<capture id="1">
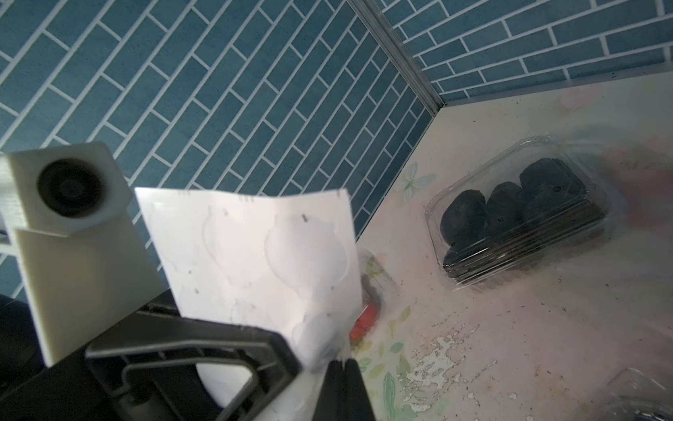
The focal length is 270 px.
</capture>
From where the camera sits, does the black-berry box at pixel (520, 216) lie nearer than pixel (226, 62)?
yes
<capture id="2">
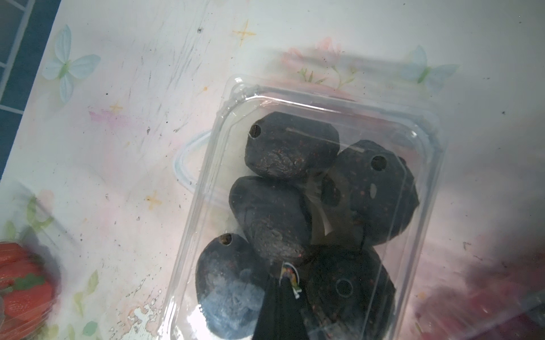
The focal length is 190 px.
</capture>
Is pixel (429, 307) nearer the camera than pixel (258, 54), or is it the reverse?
Pixel (429, 307), by the look of it.
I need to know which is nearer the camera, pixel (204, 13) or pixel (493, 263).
Pixel (493, 263) is nearer the lens.
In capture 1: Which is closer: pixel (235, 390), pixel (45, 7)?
Pixel (235, 390) is nearer the lens.
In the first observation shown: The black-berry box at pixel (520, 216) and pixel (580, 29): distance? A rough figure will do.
roughly 13 inches
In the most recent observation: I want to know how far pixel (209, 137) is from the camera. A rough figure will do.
The camera is 9 inches from pixel (209, 137).
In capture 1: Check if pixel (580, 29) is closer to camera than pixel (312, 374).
no
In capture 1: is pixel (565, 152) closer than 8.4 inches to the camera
no
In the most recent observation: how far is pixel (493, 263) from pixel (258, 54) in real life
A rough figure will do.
12 inches or so.
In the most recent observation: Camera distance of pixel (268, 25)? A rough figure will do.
Roughly 9 inches.
